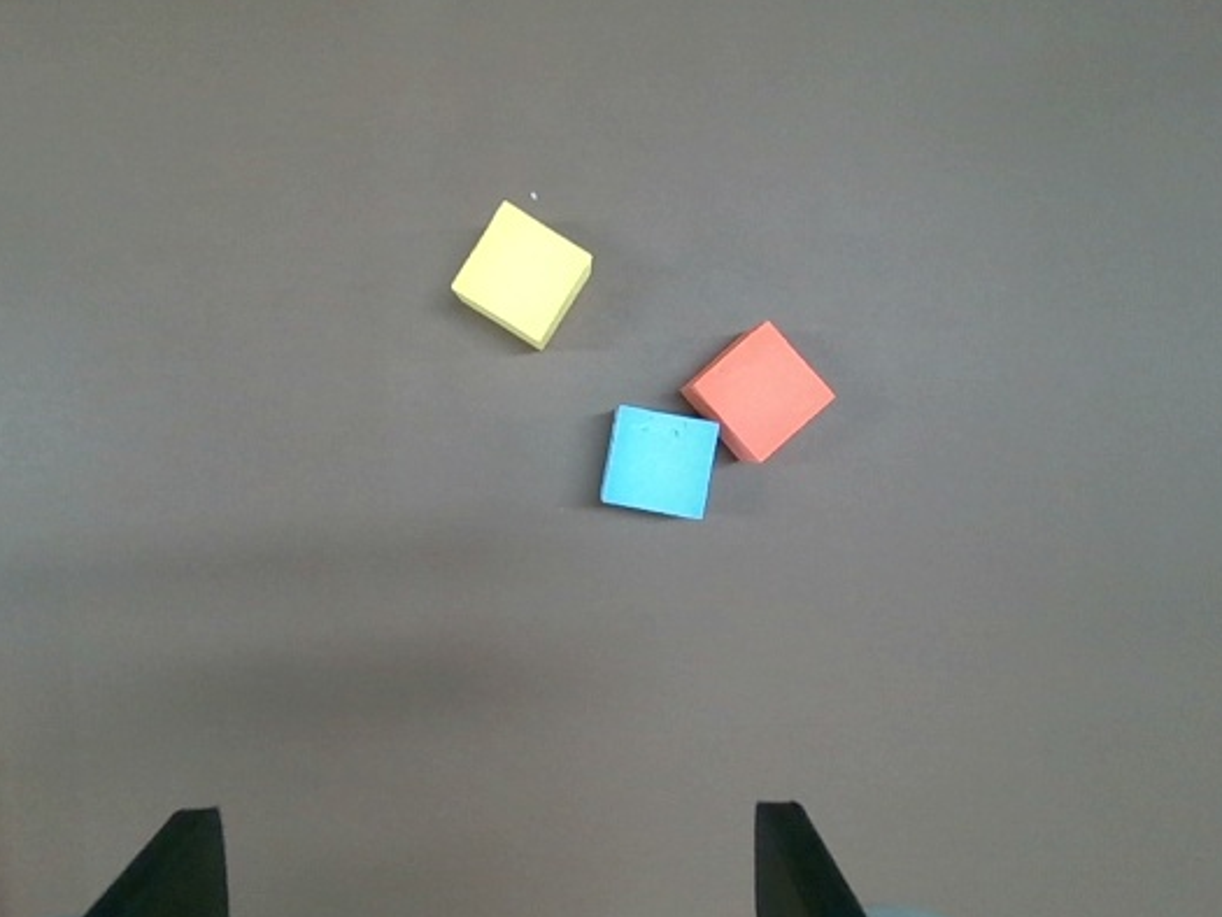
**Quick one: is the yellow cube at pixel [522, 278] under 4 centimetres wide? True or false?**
False

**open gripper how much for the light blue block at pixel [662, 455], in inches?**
2.4

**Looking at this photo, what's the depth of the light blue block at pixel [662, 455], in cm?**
53.5

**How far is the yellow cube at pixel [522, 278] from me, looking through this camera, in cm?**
52.7

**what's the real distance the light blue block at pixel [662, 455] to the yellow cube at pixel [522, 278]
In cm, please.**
13.2

